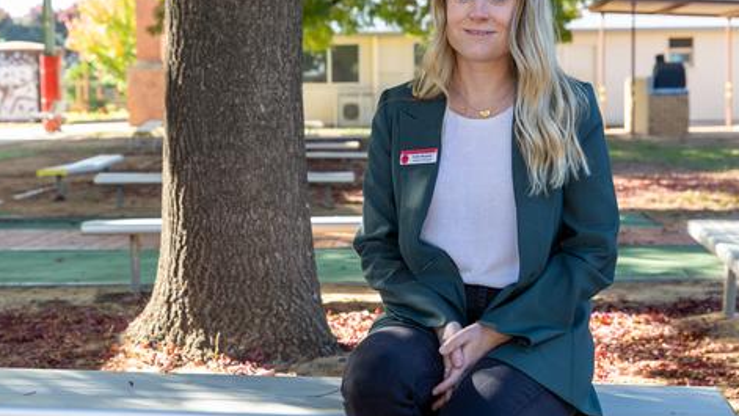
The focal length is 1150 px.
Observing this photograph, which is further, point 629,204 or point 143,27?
point 143,27

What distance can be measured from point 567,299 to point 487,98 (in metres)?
0.62

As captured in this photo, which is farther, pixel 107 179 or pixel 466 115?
pixel 107 179

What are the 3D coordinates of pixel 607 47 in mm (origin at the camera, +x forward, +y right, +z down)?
(33629, 6975, -4683)

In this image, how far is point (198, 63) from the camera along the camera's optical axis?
17.0ft

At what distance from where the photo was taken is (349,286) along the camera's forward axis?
24.2 ft

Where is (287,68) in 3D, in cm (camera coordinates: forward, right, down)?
(524, -37, -64)

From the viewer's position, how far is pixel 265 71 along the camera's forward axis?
5.17 meters

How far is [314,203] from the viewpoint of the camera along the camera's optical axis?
40.9 feet

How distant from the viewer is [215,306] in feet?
17.4

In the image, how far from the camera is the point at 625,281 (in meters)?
7.54

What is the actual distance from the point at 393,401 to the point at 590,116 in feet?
3.13

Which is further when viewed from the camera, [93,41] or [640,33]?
[93,41]

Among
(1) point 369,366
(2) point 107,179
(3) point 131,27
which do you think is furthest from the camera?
(3) point 131,27

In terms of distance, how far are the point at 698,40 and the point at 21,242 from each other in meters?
27.5

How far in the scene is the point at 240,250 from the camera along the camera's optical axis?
17.1ft

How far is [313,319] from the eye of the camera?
17.6ft

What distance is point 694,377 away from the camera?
16.8 feet

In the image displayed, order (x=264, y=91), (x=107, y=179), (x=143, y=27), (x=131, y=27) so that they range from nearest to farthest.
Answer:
1. (x=264, y=91)
2. (x=107, y=179)
3. (x=143, y=27)
4. (x=131, y=27)

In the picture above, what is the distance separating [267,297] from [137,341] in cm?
73

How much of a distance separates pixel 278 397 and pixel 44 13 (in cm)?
3211

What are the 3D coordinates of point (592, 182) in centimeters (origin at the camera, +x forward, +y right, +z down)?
(307, 59, -7)

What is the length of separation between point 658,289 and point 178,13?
3.66 metres
